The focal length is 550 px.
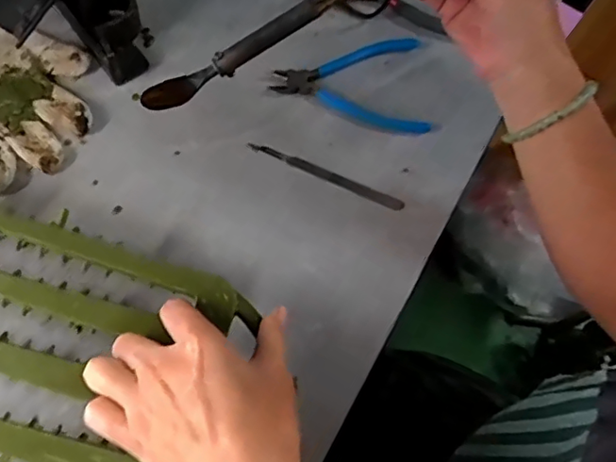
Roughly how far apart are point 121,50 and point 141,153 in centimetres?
11.2

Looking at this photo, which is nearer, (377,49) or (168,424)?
(168,424)

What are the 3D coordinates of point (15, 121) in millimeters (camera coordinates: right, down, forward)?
(-260, -98, 468)

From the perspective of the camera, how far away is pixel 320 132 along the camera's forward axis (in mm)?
504

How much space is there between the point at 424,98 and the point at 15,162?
377 millimetres

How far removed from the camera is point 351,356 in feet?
1.426

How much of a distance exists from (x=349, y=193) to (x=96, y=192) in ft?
0.707

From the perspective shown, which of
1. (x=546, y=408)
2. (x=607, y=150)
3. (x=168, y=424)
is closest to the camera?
(x=168, y=424)

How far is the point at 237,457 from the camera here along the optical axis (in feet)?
0.876

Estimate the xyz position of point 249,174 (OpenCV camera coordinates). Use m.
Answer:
(-0.051, -0.049, 0.476)

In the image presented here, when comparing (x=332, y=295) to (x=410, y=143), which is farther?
(x=410, y=143)

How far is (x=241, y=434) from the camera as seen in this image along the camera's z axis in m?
0.274

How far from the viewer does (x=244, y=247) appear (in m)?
0.449

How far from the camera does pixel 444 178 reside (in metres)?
0.484

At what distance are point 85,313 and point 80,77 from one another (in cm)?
25.7

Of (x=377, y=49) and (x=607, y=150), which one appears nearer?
(x=607, y=150)

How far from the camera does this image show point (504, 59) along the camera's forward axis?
1.257 feet

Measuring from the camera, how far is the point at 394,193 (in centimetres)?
48.2

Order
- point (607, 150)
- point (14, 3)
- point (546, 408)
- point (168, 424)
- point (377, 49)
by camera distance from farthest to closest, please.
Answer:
point (377, 49)
point (14, 3)
point (607, 150)
point (546, 408)
point (168, 424)

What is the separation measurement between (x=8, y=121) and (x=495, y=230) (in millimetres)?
800

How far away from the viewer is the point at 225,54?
373 millimetres

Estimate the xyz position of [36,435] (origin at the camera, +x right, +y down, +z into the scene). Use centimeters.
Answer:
(-16.4, 12.3, 32.9)

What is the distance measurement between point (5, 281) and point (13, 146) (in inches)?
6.26
